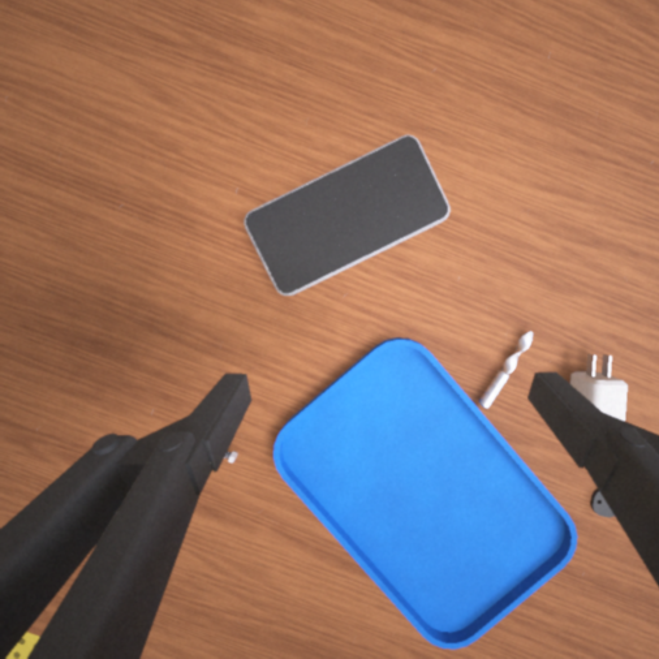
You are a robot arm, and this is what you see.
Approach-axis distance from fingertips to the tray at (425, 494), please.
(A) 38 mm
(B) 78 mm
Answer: (B) 78 mm
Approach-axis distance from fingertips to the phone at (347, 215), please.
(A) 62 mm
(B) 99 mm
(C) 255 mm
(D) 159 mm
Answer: (D) 159 mm
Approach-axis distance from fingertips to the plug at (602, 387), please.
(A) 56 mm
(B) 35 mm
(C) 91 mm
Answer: (C) 91 mm
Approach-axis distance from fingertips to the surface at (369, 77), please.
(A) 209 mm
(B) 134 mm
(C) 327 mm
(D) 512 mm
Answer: (A) 209 mm
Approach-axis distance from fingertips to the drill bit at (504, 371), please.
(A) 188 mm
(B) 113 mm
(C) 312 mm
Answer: (B) 113 mm
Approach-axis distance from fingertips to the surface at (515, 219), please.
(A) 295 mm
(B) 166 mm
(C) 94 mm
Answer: (B) 166 mm
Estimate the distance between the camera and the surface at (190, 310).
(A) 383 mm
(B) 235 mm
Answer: (B) 235 mm
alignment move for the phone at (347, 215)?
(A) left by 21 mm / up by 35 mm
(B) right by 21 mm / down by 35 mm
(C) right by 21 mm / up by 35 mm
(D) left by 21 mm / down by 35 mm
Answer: (A) left by 21 mm / up by 35 mm
